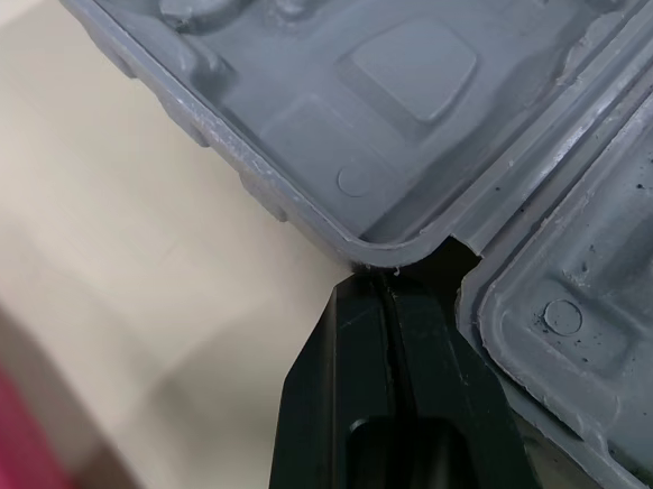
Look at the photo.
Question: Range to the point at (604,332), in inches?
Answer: 3.7

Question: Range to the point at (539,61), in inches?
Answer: 4.9

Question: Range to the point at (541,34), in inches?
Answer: 5.1

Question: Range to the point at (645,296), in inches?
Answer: 3.7

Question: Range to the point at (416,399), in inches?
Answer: 2.3

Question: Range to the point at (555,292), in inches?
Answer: 3.7

